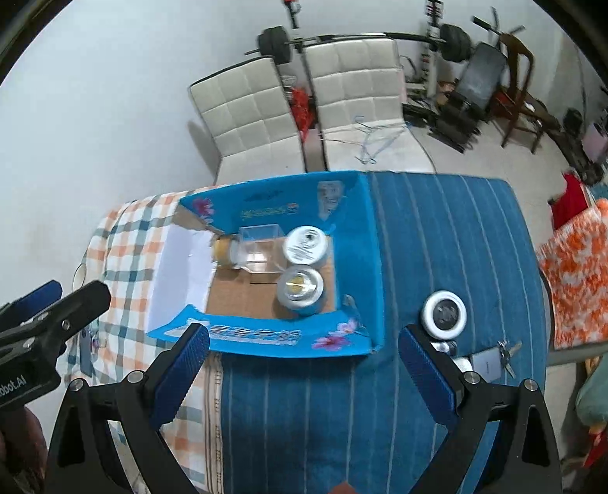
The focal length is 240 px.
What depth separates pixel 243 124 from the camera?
3.165 feet

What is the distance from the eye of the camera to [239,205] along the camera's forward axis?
398 mm

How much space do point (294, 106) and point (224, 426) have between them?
5.722ft

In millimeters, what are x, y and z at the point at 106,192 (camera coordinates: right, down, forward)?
(-682, -200, 610)

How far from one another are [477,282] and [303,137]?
1467 millimetres

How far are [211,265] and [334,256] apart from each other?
0.23m

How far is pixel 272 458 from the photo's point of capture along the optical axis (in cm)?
27.0

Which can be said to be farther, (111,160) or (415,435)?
(111,160)

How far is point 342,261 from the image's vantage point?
365mm

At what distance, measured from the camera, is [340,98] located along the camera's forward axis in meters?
0.89

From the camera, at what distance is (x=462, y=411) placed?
1.92 inches

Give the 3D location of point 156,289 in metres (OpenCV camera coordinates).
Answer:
(-0.240, 0.067, 0.335)

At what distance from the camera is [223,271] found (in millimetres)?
433

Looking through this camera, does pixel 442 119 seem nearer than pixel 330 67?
No

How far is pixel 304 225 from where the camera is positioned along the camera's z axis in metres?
0.42

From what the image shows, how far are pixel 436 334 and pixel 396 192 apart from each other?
10.67 inches

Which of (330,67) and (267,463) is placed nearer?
(267,463)

